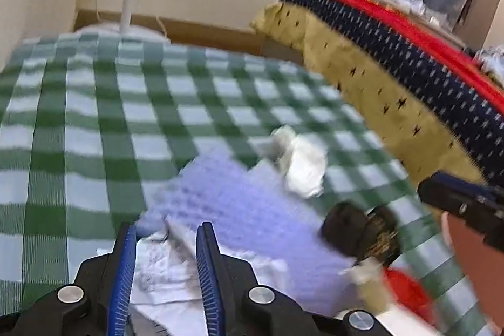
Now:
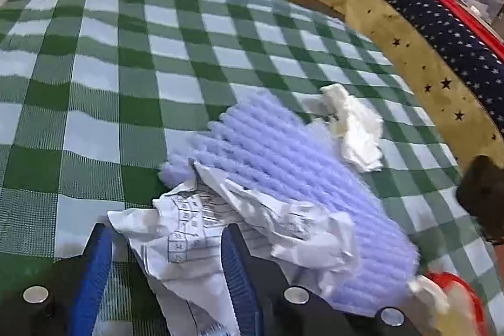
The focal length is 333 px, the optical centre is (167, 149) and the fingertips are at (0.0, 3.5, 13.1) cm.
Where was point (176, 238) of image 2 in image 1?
[147, 272]
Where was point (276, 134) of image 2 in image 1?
[226, 182]
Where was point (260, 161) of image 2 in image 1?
[215, 207]
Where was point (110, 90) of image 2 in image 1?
[96, 154]
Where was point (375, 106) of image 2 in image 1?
[324, 138]
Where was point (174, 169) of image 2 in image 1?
[146, 223]
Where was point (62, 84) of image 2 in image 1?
[58, 152]
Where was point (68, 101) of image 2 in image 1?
[64, 166]
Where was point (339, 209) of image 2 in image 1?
[283, 237]
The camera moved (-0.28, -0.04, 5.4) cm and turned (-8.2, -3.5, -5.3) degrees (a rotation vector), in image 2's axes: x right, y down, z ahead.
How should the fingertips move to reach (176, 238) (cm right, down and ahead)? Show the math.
In image 1: (147, 272)
Lens distortion: too large to triangulate
Depth by eye ≈ 13.1 cm
Right of the camera = (x − centre x) × depth / focal length = (176 − 167) × 13.1 / 333 = 0.4 cm
Down from the camera = (y − centre y) × depth / focal length = (238 − 149) × 13.1 / 333 = 3.5 cm
Offset = (right, down, depth) − fingertips = (0.4, 3.5, 13.1) − (0.0, 3.5, 13.1) = (0.4, 0.0, 0.0) cm
Would closing now pinch that exact spot? yes
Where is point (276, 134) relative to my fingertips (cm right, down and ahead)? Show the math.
In image 1: (226, 182)
Lens distortion: too large to triangulate
Depth by eye ≈ 18.2 cm
Right of the camera ≈ 6.2 cm
Down from the camera ≈ -0.8 cm
Offset = (right, down, depth) − fingertips = (6.2, -0.8, 18.2) − (0.0, 3.5, 13.1) = (6.2, -4.3, 5.1) cm
Would closing now pinch that exact spot? no
